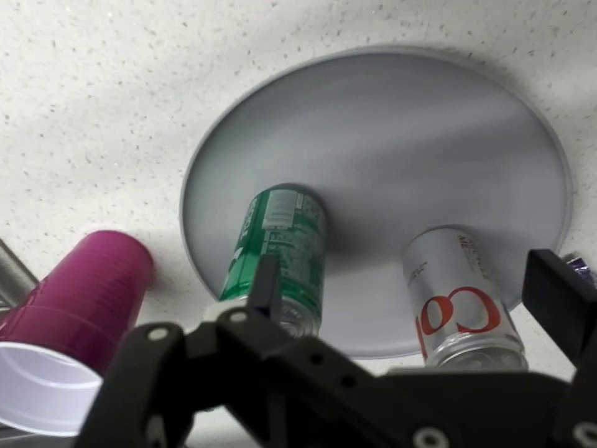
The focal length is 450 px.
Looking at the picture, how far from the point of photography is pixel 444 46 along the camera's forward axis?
249 millimetres

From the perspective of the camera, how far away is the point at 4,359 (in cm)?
29.8

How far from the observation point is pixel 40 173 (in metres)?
0.320

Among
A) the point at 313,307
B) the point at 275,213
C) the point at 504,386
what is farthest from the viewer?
the point at 275,213

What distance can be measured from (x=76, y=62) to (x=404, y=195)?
21.8 cm

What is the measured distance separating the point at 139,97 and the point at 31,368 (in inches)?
7.65

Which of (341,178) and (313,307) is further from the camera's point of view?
(341,178)

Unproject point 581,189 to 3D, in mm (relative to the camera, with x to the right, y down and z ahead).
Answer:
(191, -23, 299)

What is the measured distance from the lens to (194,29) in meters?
0.254

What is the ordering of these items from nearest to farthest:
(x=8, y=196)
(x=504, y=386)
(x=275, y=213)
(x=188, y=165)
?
(x=504, y=386), (x=275, y=213), (x=188, y=165), (x=8, y=196)

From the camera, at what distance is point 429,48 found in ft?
0.821

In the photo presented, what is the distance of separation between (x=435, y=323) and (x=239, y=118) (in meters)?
0.168

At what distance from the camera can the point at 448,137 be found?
27.9 cm

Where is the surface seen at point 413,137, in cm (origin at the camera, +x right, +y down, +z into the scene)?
(7.2, -5.4, 28.0)

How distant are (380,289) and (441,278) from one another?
3.40 inches

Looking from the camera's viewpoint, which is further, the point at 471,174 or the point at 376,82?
the point at 471,174

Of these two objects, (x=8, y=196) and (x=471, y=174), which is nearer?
(x=471, y=174)

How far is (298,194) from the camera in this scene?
30.5 cm

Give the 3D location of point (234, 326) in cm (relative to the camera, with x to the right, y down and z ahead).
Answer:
(-1.5, 2.5, 11.0)

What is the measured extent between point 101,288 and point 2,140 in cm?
11.7

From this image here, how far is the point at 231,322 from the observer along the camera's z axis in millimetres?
112

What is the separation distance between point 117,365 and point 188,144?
0.220 meters

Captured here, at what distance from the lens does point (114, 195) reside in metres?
0.327
